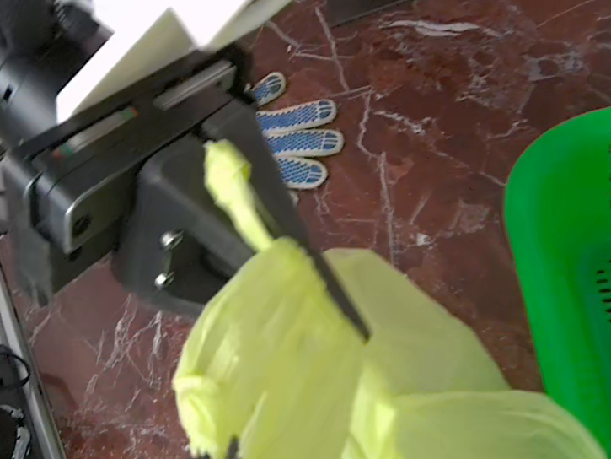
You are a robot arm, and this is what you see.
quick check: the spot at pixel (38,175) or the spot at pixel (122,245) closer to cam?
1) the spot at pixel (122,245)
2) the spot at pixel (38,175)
2) the spot at pixel (38,175)
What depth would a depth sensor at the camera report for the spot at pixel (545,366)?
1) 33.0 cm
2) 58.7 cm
1) 33.0 cm
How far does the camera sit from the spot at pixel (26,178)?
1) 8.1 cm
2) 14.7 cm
2) 14.7 cm
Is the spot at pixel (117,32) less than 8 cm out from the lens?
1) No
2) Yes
1) No
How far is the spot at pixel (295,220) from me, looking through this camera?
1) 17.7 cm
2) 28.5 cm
1) 17.7 cm
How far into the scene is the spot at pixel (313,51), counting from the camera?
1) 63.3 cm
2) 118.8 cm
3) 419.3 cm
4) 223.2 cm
1) 63.3 cm
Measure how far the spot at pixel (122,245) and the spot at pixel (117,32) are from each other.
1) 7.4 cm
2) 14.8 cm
1) 7.4 cm
